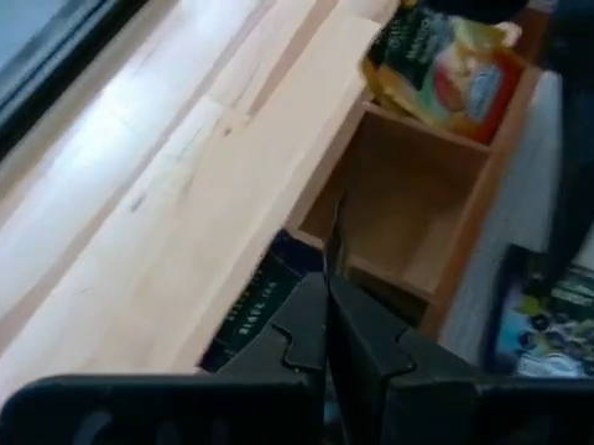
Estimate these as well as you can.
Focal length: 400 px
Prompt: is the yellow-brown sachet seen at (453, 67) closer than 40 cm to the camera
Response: Yes.

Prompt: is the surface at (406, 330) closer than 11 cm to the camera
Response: Yes.

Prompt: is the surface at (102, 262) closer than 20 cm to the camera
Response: No.

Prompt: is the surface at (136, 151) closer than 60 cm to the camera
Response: Yes.

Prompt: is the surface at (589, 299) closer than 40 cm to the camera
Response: Yes.

